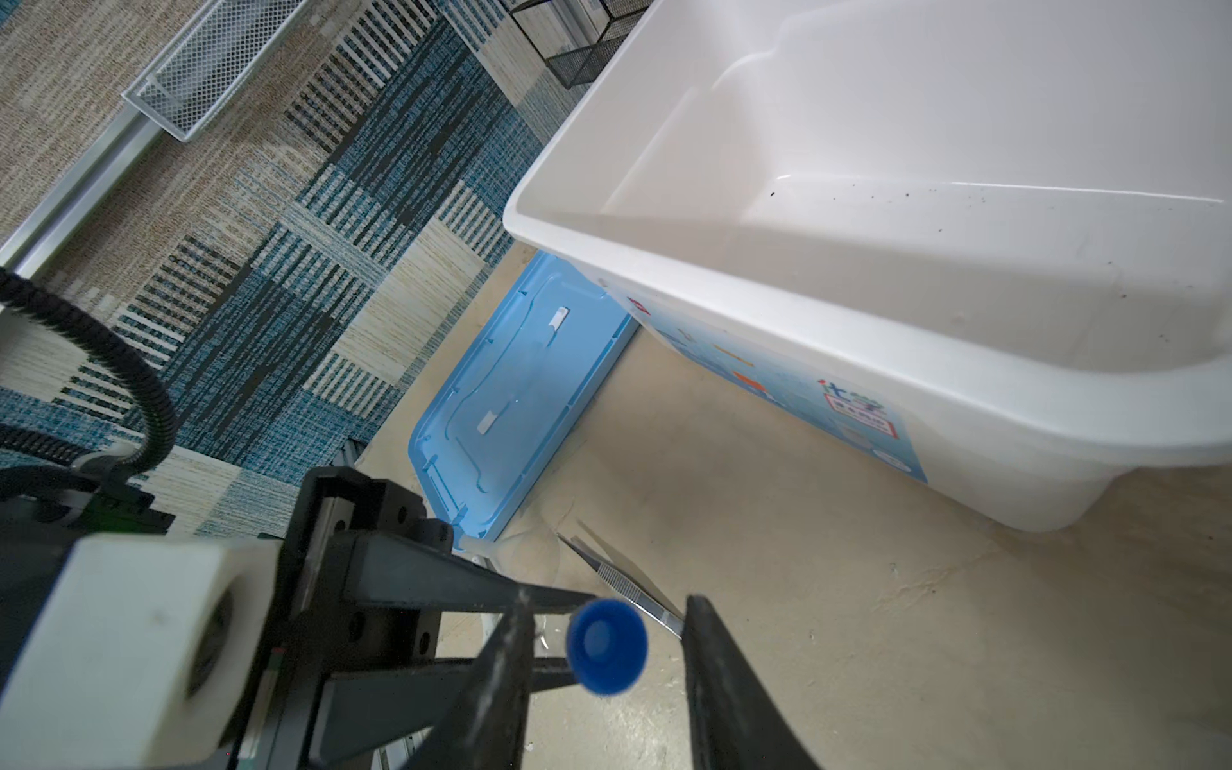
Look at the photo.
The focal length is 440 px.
Determine the physical width of the blue lid at (605,640). Answer: The blue lid at (605,640): about 17 mm.
which is deeper the blue lid at (605,640) or the large white plastic bin Answer: The large white plastic bin is the farther one.
how far between the blue lid at (605,640) and the large white plastic bin at (900,204) Answer: ~346 mm
